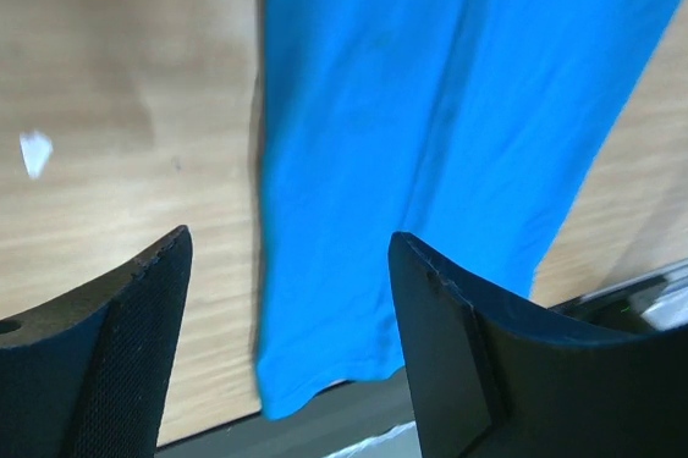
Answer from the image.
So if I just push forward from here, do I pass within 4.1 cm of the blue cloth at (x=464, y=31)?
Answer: no
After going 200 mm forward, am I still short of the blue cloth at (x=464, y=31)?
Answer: no
